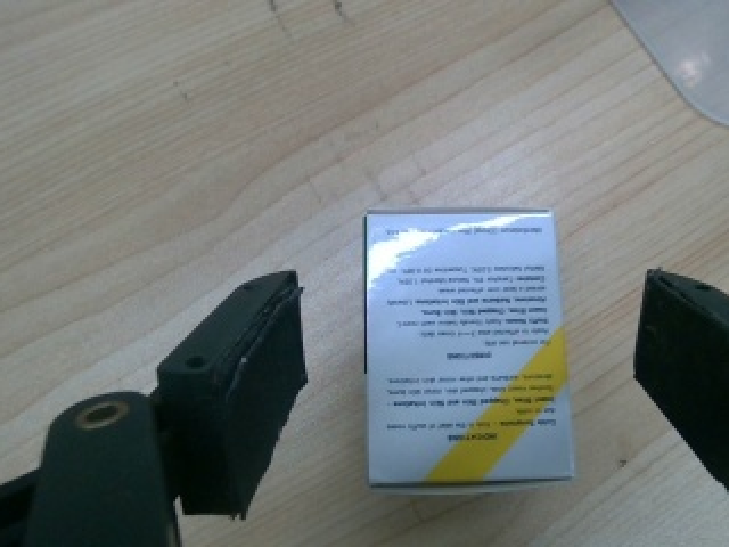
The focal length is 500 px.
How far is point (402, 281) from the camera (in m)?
0.113
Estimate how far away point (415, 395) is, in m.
0.108
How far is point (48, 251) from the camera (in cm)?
15.9
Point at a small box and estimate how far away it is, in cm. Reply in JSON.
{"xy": [465, 343], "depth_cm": 11.0}
